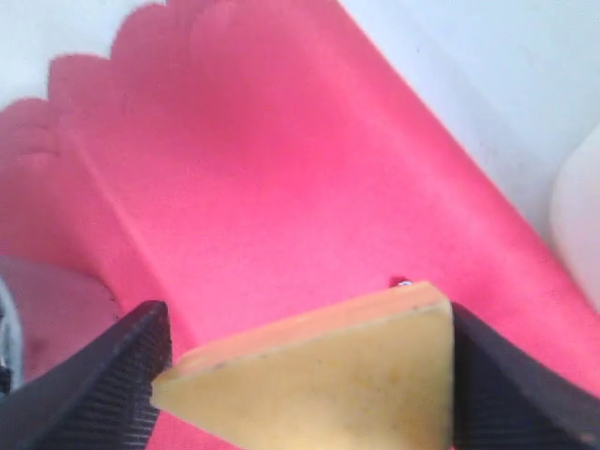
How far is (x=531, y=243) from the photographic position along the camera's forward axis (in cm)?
17.3

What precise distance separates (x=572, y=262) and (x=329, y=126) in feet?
0.338

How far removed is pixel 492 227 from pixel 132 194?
0.147m

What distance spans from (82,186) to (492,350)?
6.89 inches

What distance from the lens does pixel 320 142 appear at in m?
0.193

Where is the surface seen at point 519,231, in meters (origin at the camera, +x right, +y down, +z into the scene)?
(0.083, 0.009, 0.175)

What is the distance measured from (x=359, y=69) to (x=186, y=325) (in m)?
0.127

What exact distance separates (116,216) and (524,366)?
0.543 feet

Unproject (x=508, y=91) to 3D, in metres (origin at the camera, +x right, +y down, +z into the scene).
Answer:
(0.089, -0.049, 0.197)

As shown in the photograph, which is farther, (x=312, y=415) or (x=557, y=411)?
(x=312, y=415)

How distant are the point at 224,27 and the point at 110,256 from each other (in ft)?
0.358

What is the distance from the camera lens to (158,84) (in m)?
0.205

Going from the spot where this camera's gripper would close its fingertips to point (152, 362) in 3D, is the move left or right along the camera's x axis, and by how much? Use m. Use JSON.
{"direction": "left", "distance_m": 0.034}

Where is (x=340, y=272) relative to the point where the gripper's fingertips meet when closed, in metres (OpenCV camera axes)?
(0.016, -0.007, 0.067)

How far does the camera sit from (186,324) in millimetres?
190

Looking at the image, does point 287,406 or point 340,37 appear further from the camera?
point 340,37

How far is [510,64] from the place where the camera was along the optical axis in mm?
199

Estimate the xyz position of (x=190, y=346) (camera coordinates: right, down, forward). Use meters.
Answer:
(-0.043, 0.057, 0.188)

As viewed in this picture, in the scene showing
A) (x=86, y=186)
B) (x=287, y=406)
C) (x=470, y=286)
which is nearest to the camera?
(x=287, y=406)

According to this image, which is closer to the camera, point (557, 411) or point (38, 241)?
point (557, 411)

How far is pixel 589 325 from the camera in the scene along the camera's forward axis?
16.7 cm

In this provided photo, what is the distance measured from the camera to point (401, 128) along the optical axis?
0.614 ft

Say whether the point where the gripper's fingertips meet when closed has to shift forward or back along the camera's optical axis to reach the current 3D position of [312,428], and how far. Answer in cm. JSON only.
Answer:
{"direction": "back", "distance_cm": 2.1}

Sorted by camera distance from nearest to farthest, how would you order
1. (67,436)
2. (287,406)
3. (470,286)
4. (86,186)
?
(67,436) → (287,406) → (470,286) → (86,186)

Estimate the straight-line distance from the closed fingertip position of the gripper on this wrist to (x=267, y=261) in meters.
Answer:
0.072

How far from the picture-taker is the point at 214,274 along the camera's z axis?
192mm

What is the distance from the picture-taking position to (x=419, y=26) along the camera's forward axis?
0.205 m
